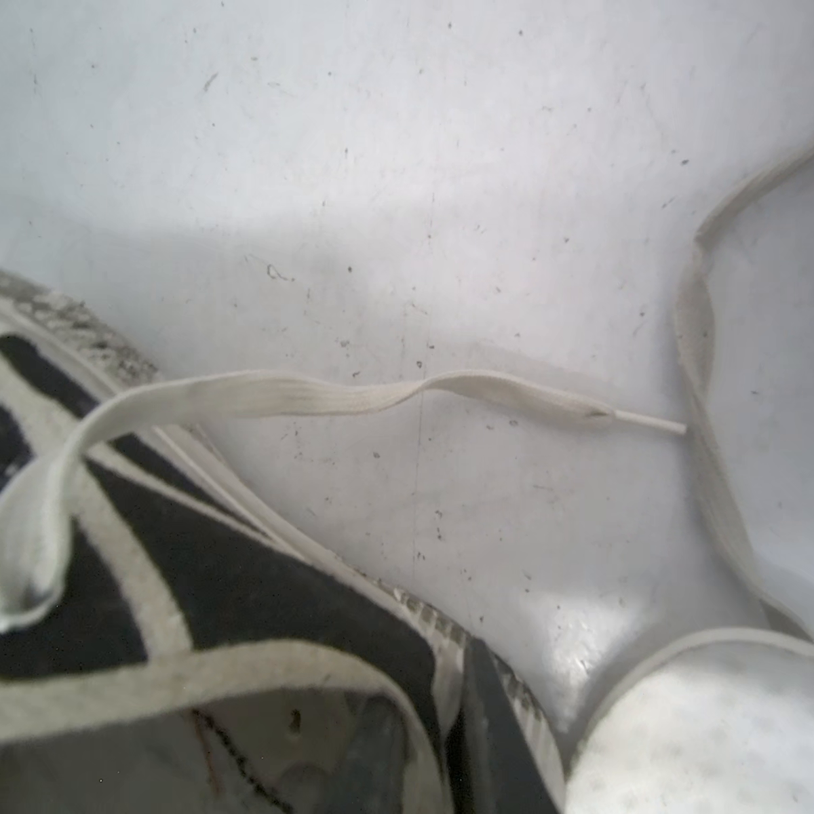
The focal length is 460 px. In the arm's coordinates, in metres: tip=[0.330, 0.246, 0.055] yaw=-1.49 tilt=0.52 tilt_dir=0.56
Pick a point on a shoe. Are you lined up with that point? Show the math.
Shoe: at (241, 578)
Going straight down, the gripper lands at: (438, 666)
Offset right in the picture ≈ -0.031 m
Offset up in the picture ≈ 0.022 m
Picture right, in the arm's axes = (cos(yaw), sin(yaw)) = (cos(-1.49), sin(-1.49)) = (0.081, -0.997)
Picture up, in the arm's axes = (-sin(yaw), cos(yaw)) = (0.997, 0.081)
Move = offset right * picture right + offset up * picture up = -0.031 * (0.081, -0.997) + 0.022 * (0.997, 0.081) = (0.019, 0.033) m
Target = tip + move = (0.330, 0.246) + (0.019, 0.033) = (0.349, 0.279) m
Distance to move = sqrt(0.019^2 + 0.033^2) = 0.038 m
Lined up (within 0.02 m)? 0.038 >= 0.02, so no
